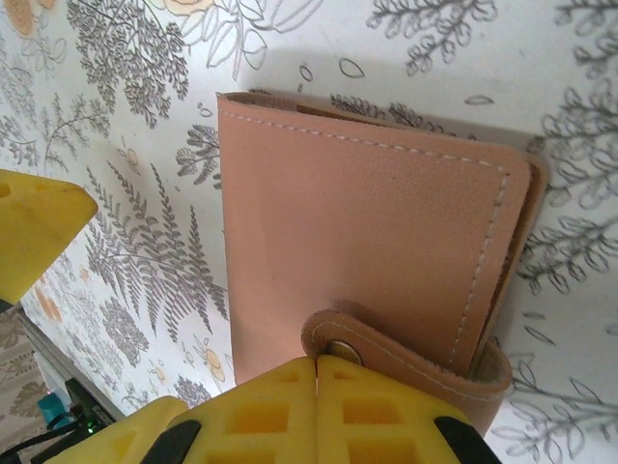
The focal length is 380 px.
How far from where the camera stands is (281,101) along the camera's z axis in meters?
0.100

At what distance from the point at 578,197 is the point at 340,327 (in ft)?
0.172

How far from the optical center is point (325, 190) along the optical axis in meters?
0.082

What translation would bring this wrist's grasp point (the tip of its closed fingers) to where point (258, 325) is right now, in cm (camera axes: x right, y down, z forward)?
(-1.7, -0.8, 1.9)

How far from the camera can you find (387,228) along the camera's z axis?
76 millimetres

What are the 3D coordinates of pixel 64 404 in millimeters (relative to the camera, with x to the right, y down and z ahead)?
(-356, 248, 536)

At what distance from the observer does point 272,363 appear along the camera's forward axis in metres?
0.114

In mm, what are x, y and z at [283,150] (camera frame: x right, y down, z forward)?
(-6, -18, 85)

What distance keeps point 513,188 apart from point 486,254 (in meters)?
0.013

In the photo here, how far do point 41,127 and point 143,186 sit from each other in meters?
0.119

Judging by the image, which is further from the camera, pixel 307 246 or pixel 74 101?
pixel 74 101

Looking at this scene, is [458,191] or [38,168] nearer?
[458,191]

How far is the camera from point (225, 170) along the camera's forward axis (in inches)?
3.92

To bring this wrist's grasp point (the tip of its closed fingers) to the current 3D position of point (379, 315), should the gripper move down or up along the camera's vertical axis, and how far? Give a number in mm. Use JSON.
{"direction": "up", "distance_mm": 17}

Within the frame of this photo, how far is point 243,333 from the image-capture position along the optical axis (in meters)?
0.119

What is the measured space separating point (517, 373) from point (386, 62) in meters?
0.073

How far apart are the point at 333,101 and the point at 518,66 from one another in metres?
0.040

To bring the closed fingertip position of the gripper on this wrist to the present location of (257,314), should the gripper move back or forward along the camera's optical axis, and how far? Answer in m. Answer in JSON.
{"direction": "forward", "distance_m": 0.018}

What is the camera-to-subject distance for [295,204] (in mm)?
88

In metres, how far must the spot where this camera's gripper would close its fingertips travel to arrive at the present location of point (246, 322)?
0.032

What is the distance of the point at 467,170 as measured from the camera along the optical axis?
2.50 inches

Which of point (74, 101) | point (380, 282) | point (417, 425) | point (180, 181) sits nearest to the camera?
point (417, 425)

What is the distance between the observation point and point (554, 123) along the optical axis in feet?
0.208

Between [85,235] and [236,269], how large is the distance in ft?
0.595

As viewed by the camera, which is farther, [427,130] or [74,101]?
[74,101]

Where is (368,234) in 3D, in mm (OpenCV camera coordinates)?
(12, 1, 79)

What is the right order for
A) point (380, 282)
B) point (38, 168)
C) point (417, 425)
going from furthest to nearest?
point (38, 168), point (380, 282), point (417, 425)
